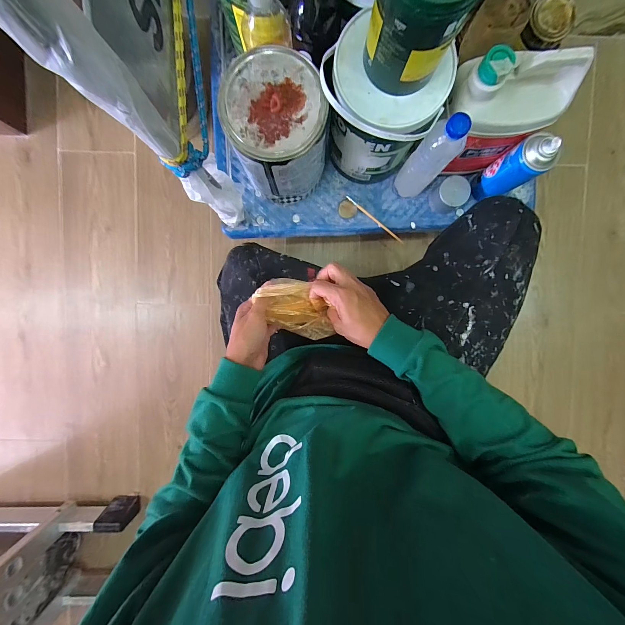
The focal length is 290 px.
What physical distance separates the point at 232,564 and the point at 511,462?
302mm

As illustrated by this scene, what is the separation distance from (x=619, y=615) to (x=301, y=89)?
23.54 inches

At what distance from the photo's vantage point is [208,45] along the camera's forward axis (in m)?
0.597

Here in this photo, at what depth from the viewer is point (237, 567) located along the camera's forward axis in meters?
0.214

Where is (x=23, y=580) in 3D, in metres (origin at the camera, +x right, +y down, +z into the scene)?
(-0.632, 0.586, 0.629)

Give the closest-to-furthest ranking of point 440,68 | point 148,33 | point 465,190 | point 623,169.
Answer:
point 148,33
point 440,68
point 465,190
point 623,169

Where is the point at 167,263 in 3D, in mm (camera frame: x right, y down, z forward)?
(-389, -133, 774)

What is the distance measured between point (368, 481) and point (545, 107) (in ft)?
1.904

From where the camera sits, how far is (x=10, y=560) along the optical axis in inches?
23.70

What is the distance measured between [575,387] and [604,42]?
88.9 centimetres

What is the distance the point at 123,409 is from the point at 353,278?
757 mm

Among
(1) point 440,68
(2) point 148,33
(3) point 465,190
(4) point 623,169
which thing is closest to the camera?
(2) point 148,33

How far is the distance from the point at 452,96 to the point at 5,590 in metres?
1.245

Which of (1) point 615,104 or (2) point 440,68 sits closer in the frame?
(2) point 440,68

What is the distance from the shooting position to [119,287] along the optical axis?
771mm

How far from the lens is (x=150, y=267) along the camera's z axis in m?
0.772

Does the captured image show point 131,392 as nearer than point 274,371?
No

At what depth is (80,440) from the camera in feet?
2.564

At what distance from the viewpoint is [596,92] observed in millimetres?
745

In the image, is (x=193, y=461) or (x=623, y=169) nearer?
(x=193, y=461)

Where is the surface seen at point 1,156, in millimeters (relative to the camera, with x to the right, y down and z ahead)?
(-833, -417, 770)

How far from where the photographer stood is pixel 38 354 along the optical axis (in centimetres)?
78.4

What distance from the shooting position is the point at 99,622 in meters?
0.203
